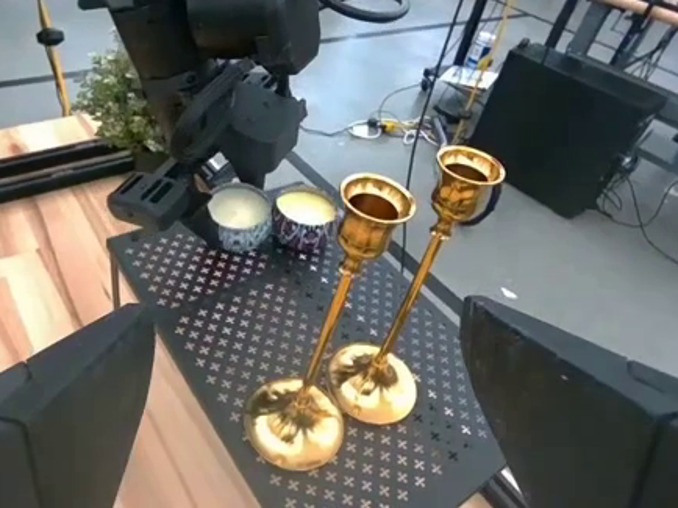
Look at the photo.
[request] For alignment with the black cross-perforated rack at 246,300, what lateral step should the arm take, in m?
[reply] 0.026 to the left
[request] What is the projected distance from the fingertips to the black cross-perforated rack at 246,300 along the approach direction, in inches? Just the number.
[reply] 10.8
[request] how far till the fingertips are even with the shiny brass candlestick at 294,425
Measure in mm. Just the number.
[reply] 164
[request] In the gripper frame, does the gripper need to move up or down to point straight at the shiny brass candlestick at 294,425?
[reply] down
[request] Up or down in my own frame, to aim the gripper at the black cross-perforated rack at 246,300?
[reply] down
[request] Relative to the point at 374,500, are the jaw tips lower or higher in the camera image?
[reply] higher
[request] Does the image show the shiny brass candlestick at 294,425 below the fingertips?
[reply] yes
